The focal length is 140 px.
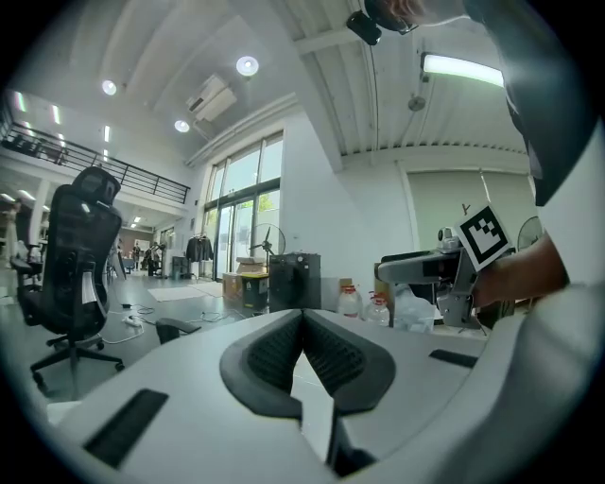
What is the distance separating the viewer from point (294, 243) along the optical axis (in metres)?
2.835

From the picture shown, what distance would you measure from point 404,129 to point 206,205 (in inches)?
251.33

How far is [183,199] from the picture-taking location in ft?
16.902

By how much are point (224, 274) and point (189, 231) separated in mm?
3694

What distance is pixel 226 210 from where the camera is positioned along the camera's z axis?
446.2 cm

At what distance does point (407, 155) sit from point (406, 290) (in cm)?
235.5

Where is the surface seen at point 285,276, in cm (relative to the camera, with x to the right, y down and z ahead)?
(-24.1, 47.9, 188.6)

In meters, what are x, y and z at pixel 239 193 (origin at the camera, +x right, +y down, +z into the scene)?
(-1.957, -1.479, 4.107)

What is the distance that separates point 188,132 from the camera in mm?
4098

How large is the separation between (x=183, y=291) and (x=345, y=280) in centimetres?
361.4

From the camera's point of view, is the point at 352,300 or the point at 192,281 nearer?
the point at 352,300

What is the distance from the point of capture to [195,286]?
3.304 meters

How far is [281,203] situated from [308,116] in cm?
185.7

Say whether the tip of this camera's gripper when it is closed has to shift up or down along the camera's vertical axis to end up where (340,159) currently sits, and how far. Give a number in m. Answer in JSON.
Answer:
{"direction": "up", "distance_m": 1.536}

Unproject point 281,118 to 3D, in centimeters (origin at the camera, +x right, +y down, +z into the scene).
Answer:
(-66.0, -373.9, 356.6)

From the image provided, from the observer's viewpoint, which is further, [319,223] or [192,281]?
[192,281]

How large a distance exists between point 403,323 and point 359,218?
1.739 metres

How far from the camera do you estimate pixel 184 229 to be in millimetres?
5037

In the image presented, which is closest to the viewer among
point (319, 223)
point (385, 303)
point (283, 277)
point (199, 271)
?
point (385, 303)

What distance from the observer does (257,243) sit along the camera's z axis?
3613mm

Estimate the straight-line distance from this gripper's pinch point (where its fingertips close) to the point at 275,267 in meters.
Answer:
1.921

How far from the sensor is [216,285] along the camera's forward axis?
365.2cm

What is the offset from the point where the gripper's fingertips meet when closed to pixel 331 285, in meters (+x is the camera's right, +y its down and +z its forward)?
(0.475, 0.714, 2.242)

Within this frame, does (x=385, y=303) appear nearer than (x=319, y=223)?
Yes

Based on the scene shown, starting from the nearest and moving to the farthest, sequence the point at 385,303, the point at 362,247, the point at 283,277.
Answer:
the point at 385,303
the point at 283,277
the point at 362,247

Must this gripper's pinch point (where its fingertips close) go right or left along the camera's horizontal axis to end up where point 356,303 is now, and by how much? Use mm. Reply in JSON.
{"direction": "right", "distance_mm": 662}

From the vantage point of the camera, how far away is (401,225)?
6.911 feet
